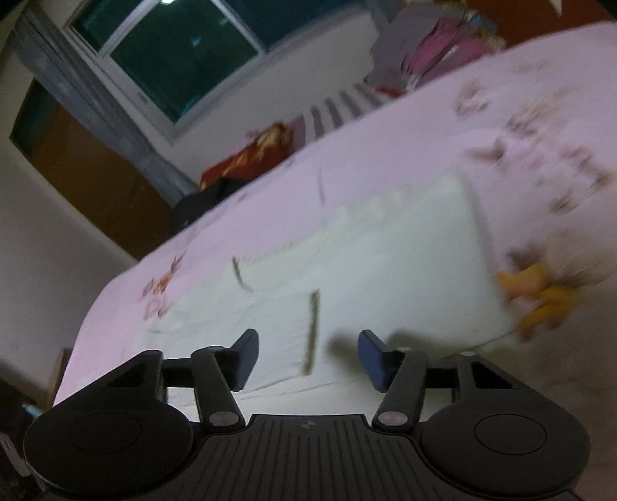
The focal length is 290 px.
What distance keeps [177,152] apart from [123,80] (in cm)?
71.7

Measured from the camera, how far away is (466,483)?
34mm

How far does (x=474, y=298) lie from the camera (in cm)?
16.8

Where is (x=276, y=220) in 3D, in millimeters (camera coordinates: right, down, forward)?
(-44, -62, 381)

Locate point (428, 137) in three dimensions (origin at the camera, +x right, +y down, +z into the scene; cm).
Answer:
(14.6, -15.8, 30.5)

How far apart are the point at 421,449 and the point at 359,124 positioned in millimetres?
462

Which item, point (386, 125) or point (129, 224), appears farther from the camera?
point (129, 224)

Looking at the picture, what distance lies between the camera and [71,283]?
1855 mm

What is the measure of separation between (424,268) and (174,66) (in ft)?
6.674

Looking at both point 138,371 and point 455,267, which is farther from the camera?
point 455,267

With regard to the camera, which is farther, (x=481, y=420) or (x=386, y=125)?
(x=386, y=125)

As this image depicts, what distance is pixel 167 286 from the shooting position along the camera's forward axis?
1.517ft

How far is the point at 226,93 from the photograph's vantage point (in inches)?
61.64

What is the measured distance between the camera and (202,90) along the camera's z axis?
5.118 feet

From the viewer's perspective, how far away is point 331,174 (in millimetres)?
372

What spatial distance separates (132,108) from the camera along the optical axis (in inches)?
58.77

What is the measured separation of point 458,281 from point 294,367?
0.141 meters

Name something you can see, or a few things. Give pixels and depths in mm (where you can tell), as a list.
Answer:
- window (173, 50)
- wooden door (96, 185): 1807 mm
